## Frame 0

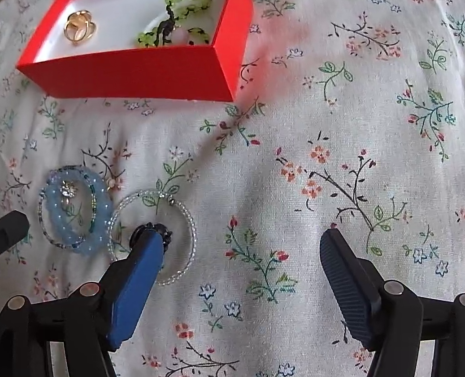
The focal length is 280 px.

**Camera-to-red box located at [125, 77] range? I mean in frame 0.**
6.4 inches

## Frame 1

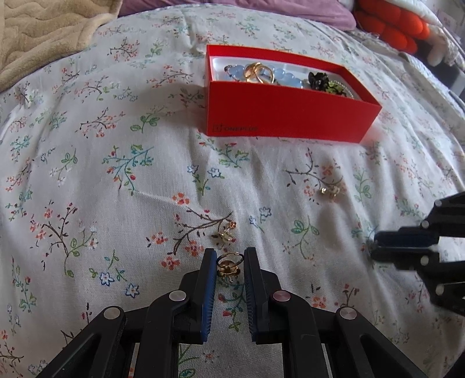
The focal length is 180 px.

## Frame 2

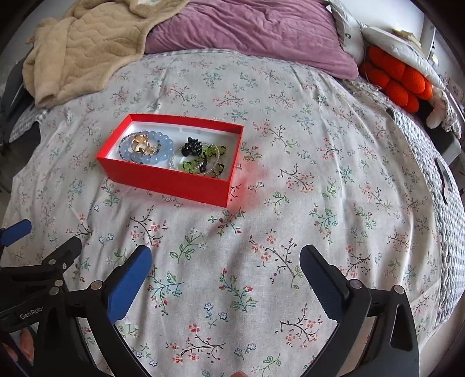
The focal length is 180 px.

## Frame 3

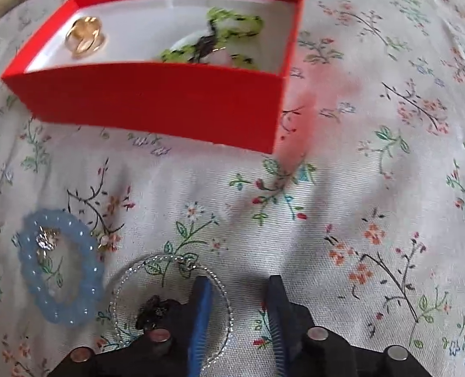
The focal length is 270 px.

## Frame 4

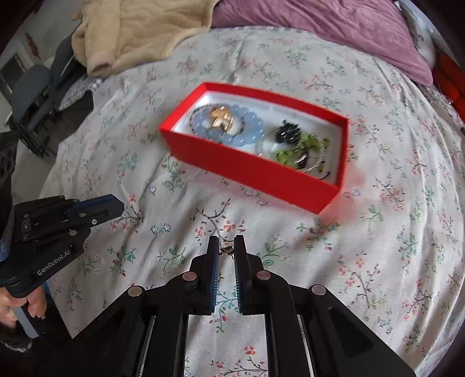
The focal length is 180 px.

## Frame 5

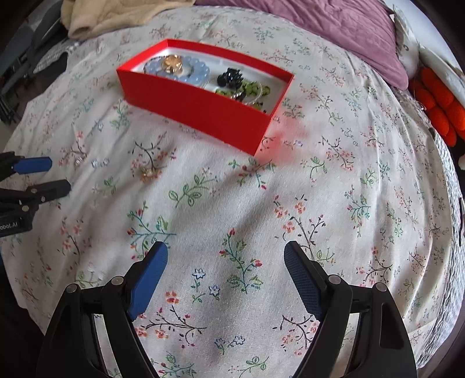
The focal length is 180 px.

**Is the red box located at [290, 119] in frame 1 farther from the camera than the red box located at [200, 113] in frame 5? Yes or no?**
Yes

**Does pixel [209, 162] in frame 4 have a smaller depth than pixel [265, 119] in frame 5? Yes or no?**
No

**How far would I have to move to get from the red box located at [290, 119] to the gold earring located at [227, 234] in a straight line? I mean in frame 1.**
4.7 inches

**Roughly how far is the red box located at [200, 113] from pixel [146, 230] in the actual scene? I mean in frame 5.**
4.5 inches

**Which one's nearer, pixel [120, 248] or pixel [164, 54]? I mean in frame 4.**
Pixel [120, 248]

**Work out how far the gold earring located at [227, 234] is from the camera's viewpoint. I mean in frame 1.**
5.5 inches

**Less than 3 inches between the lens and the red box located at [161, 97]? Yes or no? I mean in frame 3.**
No

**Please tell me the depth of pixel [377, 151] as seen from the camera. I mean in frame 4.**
7.0 inches

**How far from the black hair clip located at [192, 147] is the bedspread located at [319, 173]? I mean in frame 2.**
7.6 inches

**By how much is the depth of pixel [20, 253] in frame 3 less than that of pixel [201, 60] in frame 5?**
1.7 inches

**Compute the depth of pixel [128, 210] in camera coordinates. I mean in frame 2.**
8.3 inches

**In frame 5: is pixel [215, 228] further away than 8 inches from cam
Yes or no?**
No

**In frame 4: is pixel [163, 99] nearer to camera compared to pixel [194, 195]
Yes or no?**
No

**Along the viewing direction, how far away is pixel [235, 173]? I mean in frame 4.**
6.9 inches

